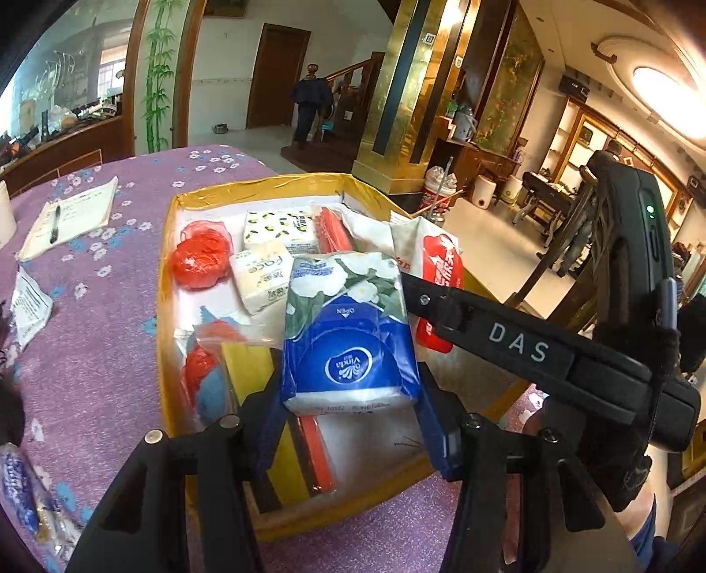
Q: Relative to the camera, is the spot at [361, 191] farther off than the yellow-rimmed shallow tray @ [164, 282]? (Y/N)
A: Y.
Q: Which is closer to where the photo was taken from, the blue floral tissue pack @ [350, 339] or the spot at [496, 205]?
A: The blue floral tissue pack @ [350, 339].
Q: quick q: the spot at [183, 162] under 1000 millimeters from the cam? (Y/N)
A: Y.
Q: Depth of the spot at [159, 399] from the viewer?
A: Approx. 13.5 centimeters.
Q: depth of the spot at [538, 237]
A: Approx. 315.8 centimeters.
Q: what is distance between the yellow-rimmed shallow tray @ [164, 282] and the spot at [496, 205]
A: Approx. 436.1 centimeters.
